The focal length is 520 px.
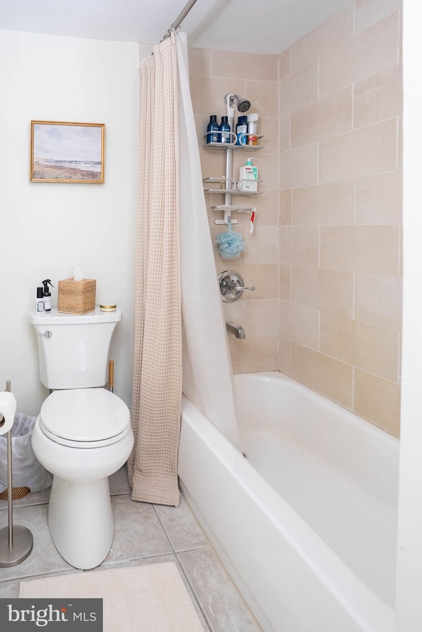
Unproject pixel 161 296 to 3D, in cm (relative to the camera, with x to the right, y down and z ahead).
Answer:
(-22, -9, 238)

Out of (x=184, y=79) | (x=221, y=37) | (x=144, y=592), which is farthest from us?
(x=221, y=37)

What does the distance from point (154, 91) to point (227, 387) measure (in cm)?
139

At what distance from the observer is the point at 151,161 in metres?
2.45

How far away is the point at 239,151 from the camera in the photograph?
114 inches

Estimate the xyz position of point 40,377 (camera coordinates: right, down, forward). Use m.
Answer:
(-0.86, 0.31, 2.66)

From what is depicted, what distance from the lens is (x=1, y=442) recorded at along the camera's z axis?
8.17 feet

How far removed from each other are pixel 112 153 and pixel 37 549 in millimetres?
1908

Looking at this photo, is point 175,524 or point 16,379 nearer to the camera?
point 175,524

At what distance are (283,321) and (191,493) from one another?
1.12 m

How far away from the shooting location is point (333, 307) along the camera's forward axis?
2477mm

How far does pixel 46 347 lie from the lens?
254 cm

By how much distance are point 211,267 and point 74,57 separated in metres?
1.34

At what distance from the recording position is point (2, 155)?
260 cm

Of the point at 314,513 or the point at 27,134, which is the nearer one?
the point at 314,513

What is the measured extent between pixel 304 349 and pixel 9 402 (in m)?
1.54

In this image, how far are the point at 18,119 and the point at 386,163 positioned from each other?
176 centimetres

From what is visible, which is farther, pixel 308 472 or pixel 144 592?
pixel 308 472

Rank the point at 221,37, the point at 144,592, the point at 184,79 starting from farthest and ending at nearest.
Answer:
the point at 221,37 > the point at 184,79 > the point at 144,592

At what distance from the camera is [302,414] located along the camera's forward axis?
8.82ft

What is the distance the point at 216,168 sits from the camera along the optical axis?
287cm

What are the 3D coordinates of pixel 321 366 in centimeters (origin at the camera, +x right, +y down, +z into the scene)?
(55, 25, 261)

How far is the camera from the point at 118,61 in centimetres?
270
